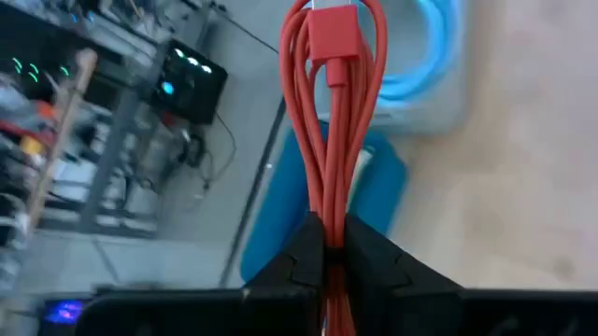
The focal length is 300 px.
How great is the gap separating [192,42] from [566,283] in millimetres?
3007

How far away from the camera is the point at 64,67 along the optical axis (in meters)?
2.085

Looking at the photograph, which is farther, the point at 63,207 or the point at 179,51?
the point at 63,207

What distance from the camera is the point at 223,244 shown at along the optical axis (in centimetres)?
182.4

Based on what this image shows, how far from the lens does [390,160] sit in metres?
0.261

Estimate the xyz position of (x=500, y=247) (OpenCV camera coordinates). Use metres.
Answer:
(0.157, 0.061, 0.237)

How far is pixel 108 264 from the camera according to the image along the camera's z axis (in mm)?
2930

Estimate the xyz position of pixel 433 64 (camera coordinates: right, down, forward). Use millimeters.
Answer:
(111, -89, 253)

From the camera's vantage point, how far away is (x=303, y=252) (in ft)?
0.245

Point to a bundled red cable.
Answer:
(329,122)

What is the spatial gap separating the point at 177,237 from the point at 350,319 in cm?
235.1

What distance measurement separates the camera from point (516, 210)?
23.7 centimetres

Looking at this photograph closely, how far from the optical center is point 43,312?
1783mm

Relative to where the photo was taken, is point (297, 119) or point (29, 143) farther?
point (29, 143)

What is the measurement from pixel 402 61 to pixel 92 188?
2.426 metres

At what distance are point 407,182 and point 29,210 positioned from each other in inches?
93.90

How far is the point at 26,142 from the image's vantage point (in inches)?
83.40

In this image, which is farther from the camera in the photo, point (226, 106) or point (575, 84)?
point (226, 106)
